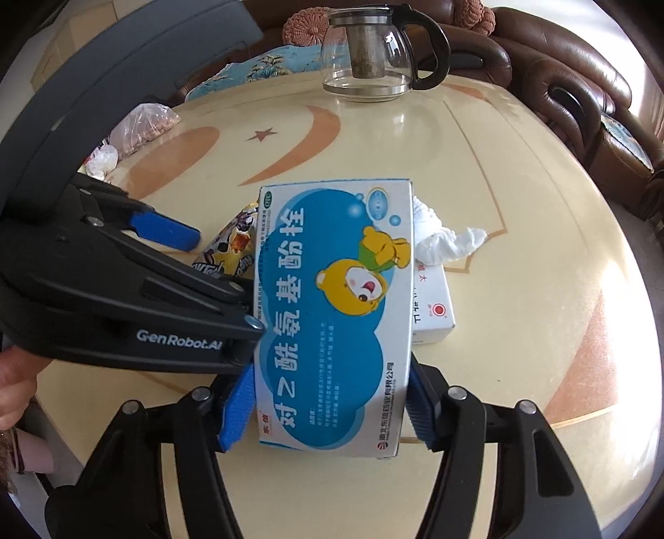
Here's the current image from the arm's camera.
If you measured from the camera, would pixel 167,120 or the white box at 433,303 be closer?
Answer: The white box at 433,303.
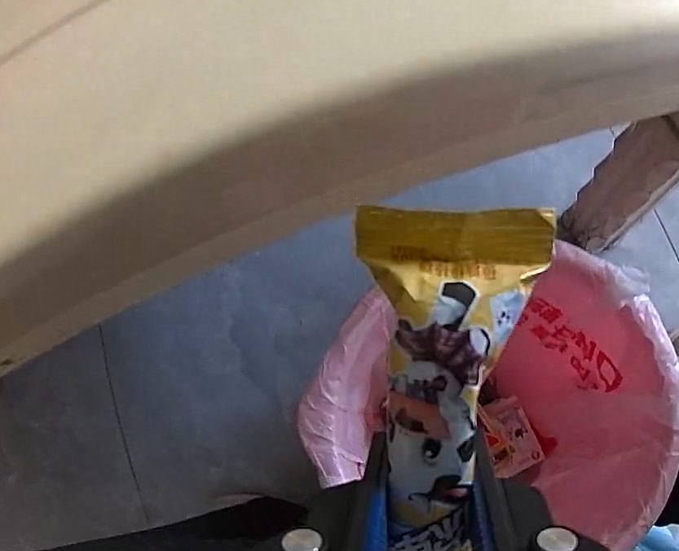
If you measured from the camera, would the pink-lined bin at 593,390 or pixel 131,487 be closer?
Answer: The pink-lined bin at 593,390.
